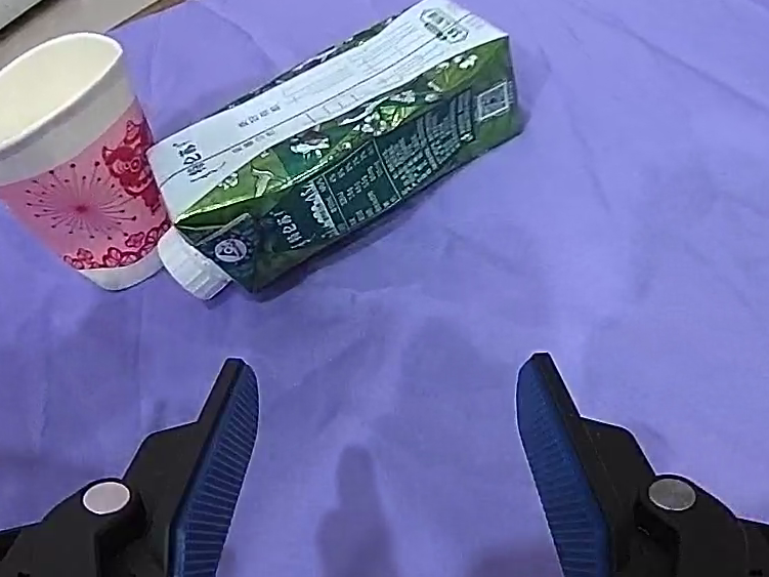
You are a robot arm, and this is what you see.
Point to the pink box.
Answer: I don't see the pink box anywhere in the frame.
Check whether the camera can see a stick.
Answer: no
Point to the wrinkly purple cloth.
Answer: (741, 246)
